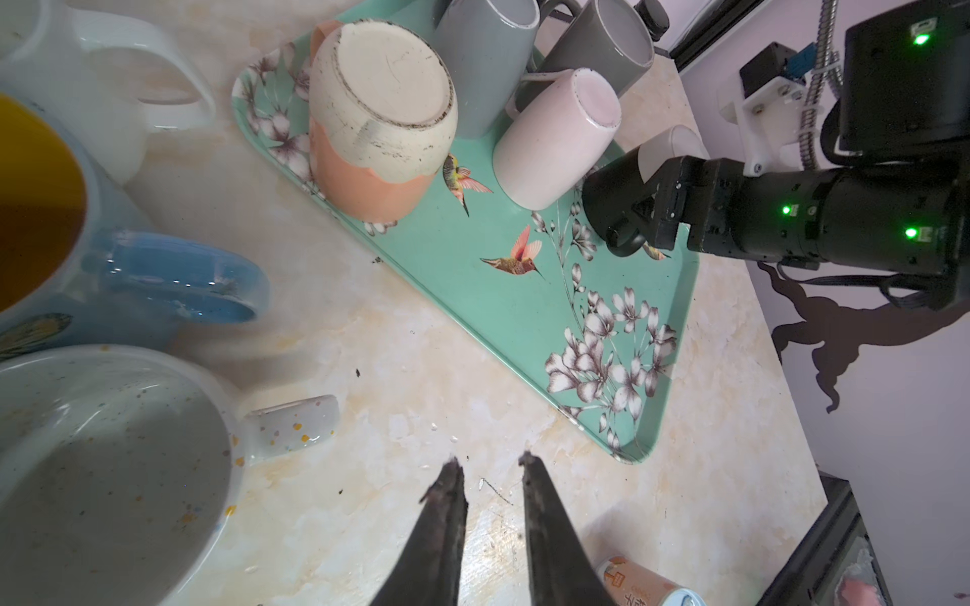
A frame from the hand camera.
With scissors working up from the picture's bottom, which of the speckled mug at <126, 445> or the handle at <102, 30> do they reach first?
The speckled mug
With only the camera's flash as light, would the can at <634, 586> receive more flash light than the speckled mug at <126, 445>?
No
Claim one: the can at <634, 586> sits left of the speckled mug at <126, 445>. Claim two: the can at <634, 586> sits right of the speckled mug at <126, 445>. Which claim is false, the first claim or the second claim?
The first claim
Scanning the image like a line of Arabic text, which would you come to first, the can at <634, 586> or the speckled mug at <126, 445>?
The can
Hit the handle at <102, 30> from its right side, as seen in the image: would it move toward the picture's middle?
No
